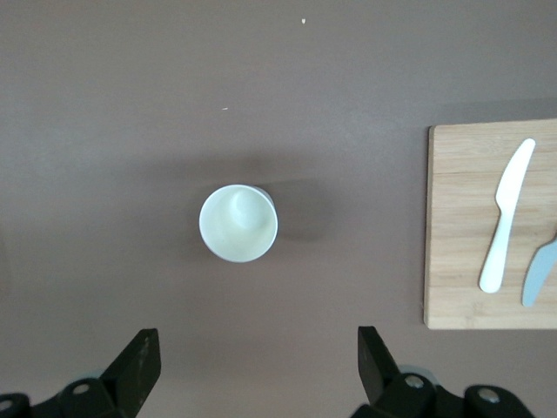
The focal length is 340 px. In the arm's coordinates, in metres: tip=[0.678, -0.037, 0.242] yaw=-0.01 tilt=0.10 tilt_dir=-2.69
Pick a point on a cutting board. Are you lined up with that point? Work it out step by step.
Cutting board: at (471, 156)
Going straight down, the gripper lands at: (288, 227)
Gap right in the picture ≈ 0.199 m
Gap up in the picture ≈ 0.082 m
Picture right, in the arm's axes = (cos(yaw), sin(yaw)) = (cos(-0.01), sin(-0.01)) = (1.000, -0.010)
Picture up, in the arm's axes = (-sin(yaw), cos(yaw)) = (0.010, 1.000)
Move = gap right × picture right + gap up × picture up = 0.199 × (1.000, -0.010) + 0.082 × (0.010, 1.000) = (0.200, 0.080) m
Target = tip + move = (0.678, -0.037) + (0.200, 0.080) = (0.878, 0.043) m
Distance to move = √(0.200² + 0.080²) = 0.215 m
Lined up (within 0.02 m)? 0.215 ≥ 0.02, so no
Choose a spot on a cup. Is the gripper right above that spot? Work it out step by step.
Cup: at (238, 221)
Going straight down, the gripper lands at: (288, 227)
Gap right in the picture ≈ -0.059 m
Gap up in the picture ≈ 0.007 m
Picture right, in the arm's axes = (cos(yaw), sin(yaw)) = (cos(-0.01), sin(-0.01)) = (1.000, -0.010)
Picture up, in the arm's axes = (-sin(yaw), cos(yaw)) = (0.010, 1.000)
Move = gap right × picture right + gap up × picture up = -0.059 × (1.000, -0.010) + 0.007 × (0.010, 1.000) = (-0.059, 0.008) m
Target = tip + move = (0.678, -0.037) + (-0.059, 0.008) = (0.619, -0.029) m
Distance to move = √((-0.059)² + 0.008²) = 0.060 m
Lined up (within 0.02 m)? 0.060 ≥ 0.02, so no
